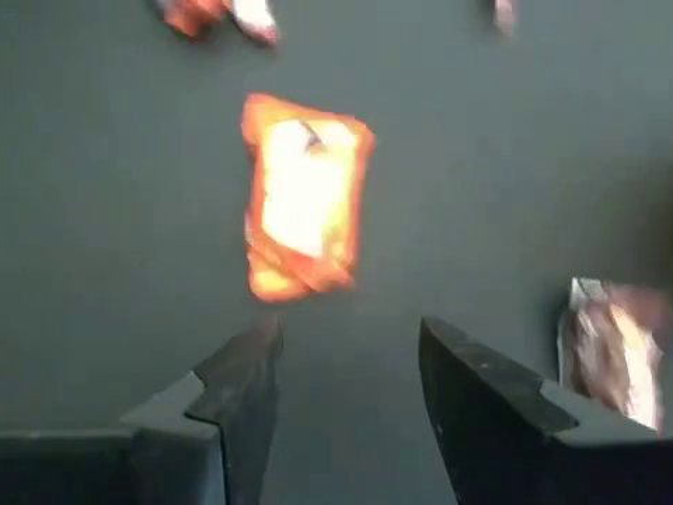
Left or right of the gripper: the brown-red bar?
Right, judging by the image.
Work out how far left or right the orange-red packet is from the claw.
Roughly 1.2 cm to the left.
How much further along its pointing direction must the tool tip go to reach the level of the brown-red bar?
6.0 cm or so.
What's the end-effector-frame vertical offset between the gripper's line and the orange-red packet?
Move 1.4 cm up.
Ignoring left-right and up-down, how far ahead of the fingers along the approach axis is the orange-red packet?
Still 8.1 cm.
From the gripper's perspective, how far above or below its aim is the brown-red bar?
Should be 4.2 cm down.
